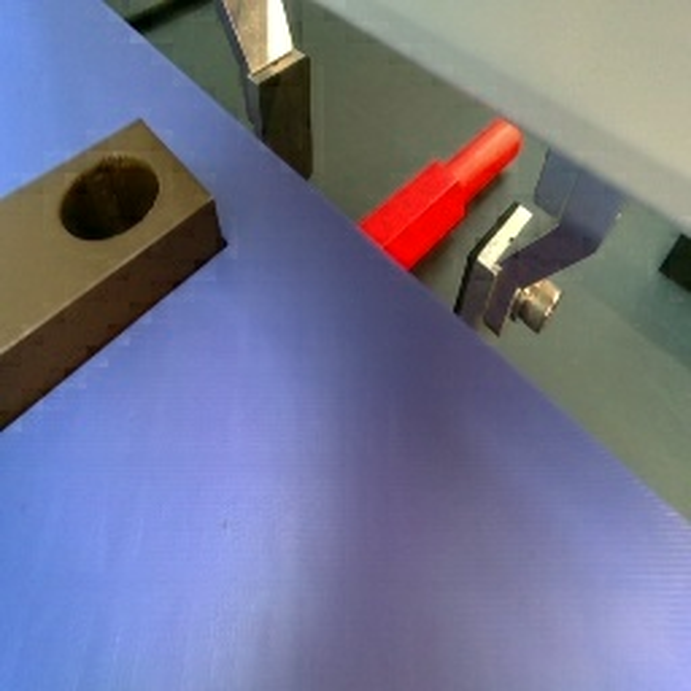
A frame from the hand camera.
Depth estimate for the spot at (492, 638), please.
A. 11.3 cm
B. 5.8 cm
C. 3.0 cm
B.

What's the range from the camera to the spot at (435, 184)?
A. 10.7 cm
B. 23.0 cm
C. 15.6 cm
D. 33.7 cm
C.

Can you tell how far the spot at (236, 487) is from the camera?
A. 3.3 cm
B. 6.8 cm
B.

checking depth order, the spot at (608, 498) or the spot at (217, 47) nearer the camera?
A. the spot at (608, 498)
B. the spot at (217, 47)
A.

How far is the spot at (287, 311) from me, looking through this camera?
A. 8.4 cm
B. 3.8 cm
A.

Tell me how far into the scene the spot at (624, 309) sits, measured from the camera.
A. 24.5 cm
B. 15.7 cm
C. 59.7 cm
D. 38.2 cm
B.

